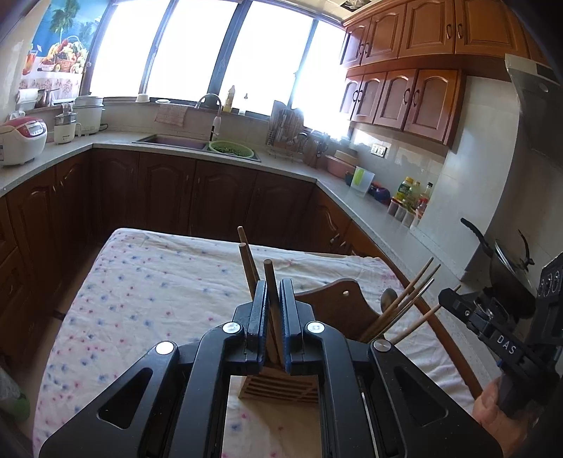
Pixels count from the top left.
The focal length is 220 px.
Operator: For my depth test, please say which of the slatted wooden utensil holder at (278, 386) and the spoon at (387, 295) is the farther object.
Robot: The spoon.
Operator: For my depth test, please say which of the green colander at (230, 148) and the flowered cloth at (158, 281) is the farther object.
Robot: The green colander.
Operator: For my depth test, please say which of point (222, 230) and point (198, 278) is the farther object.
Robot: Point (222, 230).
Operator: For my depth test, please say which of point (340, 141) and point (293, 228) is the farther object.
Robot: Point (340, 141).
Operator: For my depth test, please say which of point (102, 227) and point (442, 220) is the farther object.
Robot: Point (102, 227).
